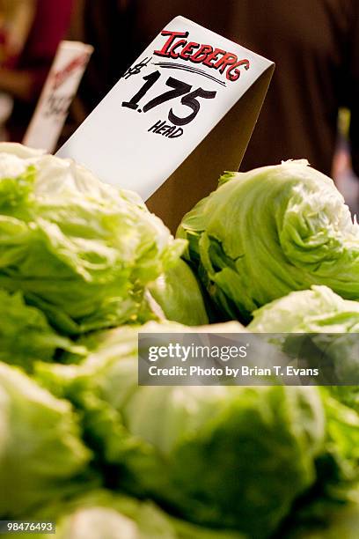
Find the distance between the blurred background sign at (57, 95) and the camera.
Around 106.2cm.

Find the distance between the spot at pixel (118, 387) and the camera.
Around 70.5cm.

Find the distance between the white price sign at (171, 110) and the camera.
Around 103.4cm.

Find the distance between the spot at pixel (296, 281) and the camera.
Around 89.6cm.

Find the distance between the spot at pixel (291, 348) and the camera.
Around 80.4cm.

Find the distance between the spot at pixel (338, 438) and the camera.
Around 71.7cm.

